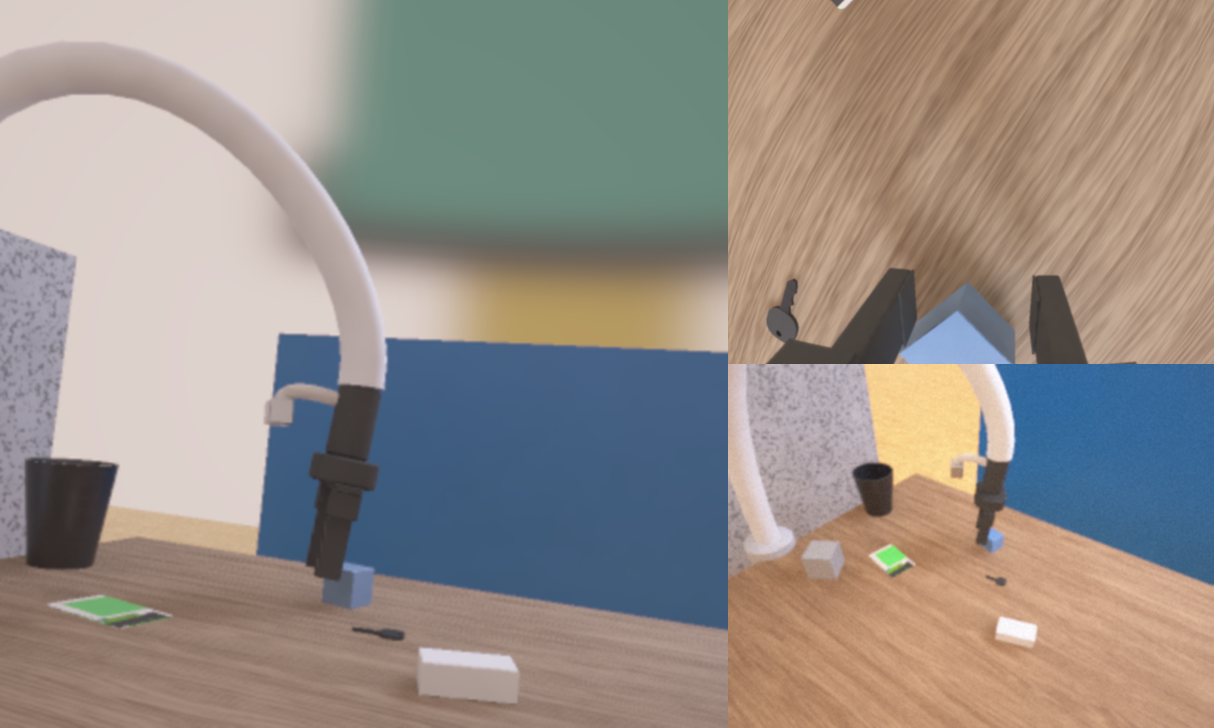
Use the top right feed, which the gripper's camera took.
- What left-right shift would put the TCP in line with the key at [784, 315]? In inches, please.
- About 4.2 in to the left, I think.
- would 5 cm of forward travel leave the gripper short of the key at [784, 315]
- No
